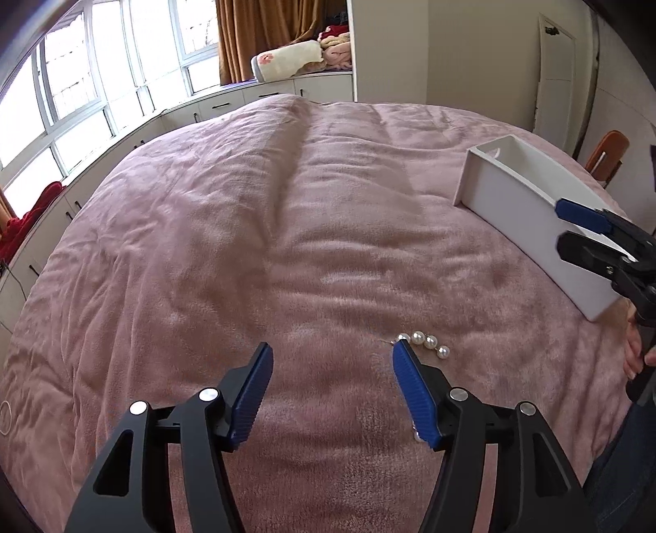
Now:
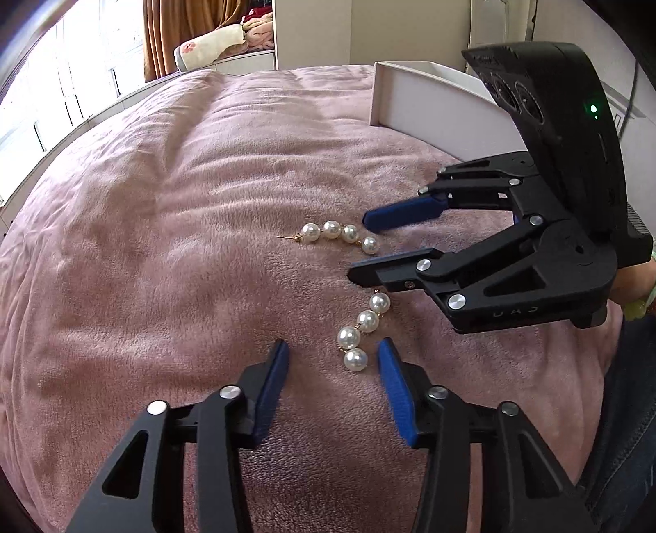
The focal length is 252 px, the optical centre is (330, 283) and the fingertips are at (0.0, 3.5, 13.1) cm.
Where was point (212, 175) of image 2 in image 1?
[321, 260]
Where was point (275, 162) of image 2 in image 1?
[377, 258]
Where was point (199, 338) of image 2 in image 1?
[316, 409]
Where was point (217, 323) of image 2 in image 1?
[331, 400]
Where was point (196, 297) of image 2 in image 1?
[316, 380]
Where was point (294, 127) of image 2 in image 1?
[390, 209]
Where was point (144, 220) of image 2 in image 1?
[258, 290]
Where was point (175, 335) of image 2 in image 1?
[297, 404]
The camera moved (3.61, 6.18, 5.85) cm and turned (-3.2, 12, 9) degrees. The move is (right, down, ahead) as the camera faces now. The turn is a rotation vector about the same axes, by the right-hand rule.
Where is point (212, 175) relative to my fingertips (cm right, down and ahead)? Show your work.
Same point in image 1: (321, 260)
Lens distortion: too large to triangulate
Estimated depth ~ 18.8 cm
Right of the camera ~ -10.3 cm
Down from the camera ~ -9.4 cm
Offset = (right, down, depth) - fingertips = (-10.3, -9.4, 18.8) - (0.0, 3.5, 13.1) = (-10.3, -12.9, 5.7) cm
Would closing now pinch that exact spot? no
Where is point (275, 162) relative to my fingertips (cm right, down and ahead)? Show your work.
Same point in image 1: (377, 258)
Lens distortion: too large to triangulate
Estimated depth ~ 19.7 cm
Right of the camera ~ -4.7 cm
Down from the camera ~ -10.5 cm
Offset = (right, down, depth) - fingertips = (-4.7, -10.5, 19.7) - (0.0, 3.5, 13.1) = (-4.7, -14.0, 6.6) cm
Would closing now pinch that exact spot? no
